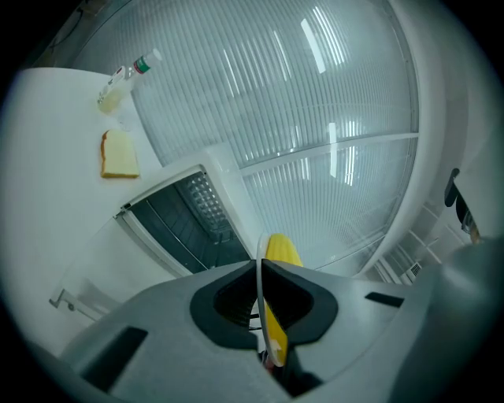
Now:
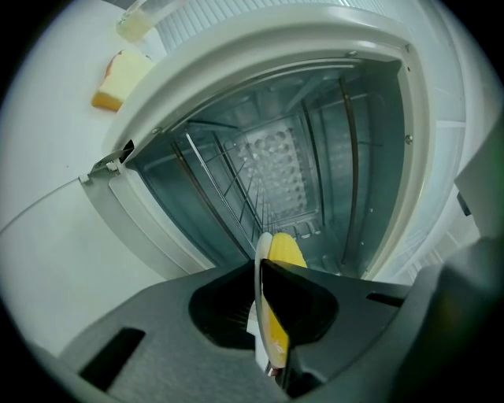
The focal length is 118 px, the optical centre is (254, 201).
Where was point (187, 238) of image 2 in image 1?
[149, 232]
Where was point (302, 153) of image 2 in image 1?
hidden
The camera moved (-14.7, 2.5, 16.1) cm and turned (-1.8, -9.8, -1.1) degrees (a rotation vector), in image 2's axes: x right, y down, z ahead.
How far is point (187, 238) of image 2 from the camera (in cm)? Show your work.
Same point in image 1: (149, 232)
Lens distortion: too large to triangulate
Depth by eye ≈ 11.7 cm
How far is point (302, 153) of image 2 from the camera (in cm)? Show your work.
Same point in image 1: hidden, so can't triangulate
Depth by eye ≈ 26.4 cm
